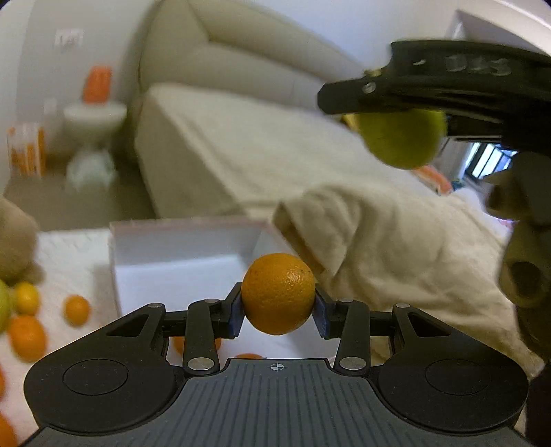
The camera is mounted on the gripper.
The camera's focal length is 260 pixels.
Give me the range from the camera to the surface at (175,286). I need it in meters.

0.271 m

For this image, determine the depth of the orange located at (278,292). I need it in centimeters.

11.8 cm

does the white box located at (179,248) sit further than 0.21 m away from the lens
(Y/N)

Y

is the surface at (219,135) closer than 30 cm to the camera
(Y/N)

N

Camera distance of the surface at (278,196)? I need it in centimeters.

48.2 cm

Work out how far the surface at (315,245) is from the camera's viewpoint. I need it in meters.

0.308 m

